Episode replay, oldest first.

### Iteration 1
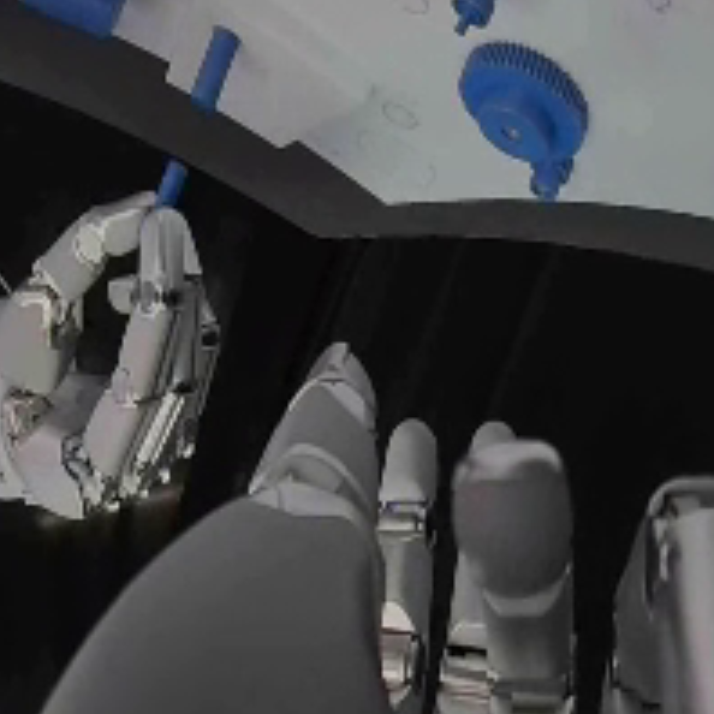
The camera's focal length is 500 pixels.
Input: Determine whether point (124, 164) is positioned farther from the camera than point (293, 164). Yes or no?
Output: Yes

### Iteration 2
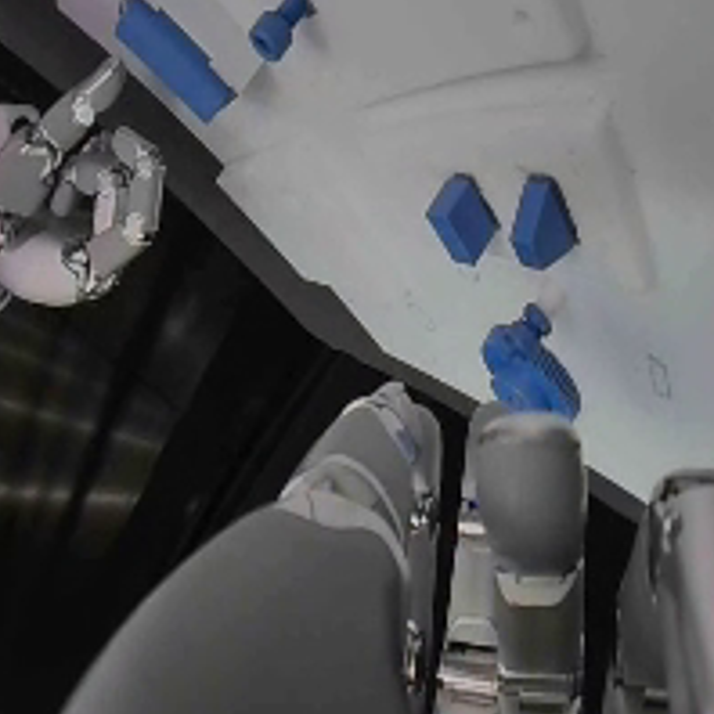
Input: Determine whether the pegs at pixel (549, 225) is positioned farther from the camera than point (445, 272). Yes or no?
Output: No
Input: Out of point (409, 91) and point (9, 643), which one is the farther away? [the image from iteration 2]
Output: point (9, 643)
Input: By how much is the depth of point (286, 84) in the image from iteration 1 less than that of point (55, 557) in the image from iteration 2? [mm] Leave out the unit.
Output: 574
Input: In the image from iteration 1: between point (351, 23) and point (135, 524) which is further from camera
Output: point (135, 524)
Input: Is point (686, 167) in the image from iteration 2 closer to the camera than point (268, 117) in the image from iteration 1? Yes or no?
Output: Yes
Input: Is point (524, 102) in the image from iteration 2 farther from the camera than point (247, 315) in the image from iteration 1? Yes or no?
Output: No
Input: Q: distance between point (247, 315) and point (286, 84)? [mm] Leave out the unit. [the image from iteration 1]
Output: 660
